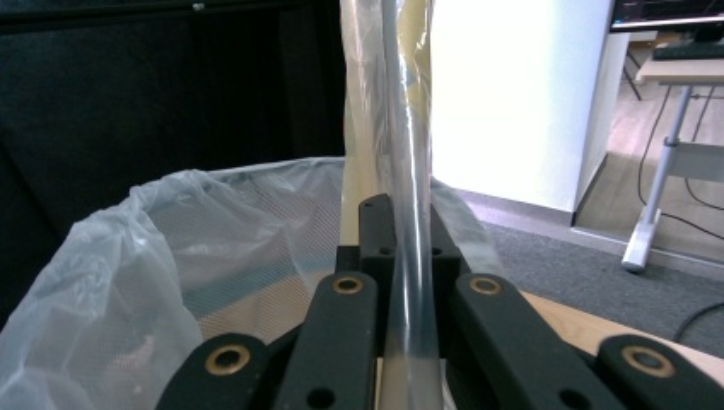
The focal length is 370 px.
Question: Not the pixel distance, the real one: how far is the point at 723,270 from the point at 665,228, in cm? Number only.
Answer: 28.5

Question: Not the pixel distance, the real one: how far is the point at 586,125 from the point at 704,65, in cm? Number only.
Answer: 40.8

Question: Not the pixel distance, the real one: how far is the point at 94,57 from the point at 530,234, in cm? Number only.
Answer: 173.0

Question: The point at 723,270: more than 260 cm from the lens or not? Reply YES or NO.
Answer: NO.

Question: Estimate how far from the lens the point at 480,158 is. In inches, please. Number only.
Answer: 71.4

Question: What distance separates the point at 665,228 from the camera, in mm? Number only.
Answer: 1590

